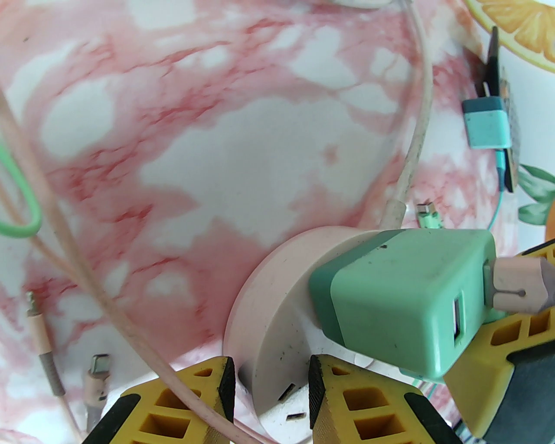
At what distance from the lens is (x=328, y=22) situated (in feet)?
0.405

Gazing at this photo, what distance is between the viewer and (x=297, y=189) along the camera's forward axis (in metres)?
0.118

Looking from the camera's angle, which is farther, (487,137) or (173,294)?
(487,137)

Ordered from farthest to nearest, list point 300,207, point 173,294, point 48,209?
1. point 300,207
2. point 173,294
3. point 48,209

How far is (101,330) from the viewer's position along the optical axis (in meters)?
0.084

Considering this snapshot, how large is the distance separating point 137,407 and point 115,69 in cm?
10.5

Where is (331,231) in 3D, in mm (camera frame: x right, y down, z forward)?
(23, 3, 108)

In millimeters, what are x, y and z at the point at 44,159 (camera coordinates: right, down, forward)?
(-74, -21, 72)

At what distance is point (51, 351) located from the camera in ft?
0.230

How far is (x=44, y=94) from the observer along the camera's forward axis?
2.69 inches

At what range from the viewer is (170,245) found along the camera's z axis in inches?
3.76

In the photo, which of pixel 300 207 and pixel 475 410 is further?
pixel 300 207

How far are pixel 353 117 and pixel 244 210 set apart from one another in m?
0.073

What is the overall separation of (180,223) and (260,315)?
40 mm

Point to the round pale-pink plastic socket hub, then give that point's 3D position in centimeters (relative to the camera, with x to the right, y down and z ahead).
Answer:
(269,304), at (0.0, 2.5, 8.8)

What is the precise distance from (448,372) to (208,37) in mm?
148

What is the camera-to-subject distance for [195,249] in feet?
0.328

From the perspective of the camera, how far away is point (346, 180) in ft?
0.430
